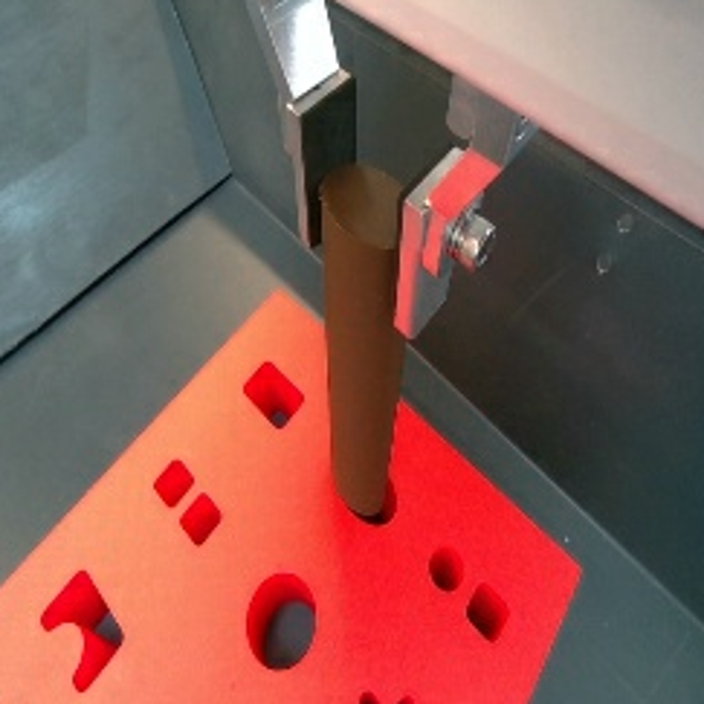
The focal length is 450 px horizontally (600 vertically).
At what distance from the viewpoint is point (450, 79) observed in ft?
0.897

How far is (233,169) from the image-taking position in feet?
1.459

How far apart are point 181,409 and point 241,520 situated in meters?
0.069

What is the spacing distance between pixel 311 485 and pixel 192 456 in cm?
7.2

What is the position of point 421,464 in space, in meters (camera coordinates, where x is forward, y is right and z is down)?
(0.263, 0.040, 0.049)

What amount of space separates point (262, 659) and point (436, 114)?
26.6 centimetres

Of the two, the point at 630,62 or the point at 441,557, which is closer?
the point at 630,62

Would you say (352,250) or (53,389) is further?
(53,389)

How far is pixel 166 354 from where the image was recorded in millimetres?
356

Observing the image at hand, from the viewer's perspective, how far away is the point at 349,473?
0.724ft

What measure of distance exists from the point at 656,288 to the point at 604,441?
7.9cm

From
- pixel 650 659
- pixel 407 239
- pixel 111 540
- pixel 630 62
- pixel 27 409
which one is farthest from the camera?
pixel 27 409

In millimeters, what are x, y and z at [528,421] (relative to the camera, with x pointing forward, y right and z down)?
(309, 120, 36)

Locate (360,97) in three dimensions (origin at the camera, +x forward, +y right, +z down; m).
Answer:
(0.330, 0.006, -0.140)

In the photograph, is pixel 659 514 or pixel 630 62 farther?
pixel 659 514

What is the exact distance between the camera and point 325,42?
0.430 feet

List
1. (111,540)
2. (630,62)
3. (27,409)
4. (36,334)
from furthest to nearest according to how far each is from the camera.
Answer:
(36,334) > (27,409) > (111,540) > (630,62)

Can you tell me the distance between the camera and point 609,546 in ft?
0.956

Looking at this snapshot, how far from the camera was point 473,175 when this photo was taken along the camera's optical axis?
11.2cm

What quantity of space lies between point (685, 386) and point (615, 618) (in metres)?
0.113

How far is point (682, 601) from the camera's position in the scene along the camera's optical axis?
0.275m

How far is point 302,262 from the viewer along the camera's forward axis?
39.9cm

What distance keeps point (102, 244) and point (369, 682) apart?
0.341 meters
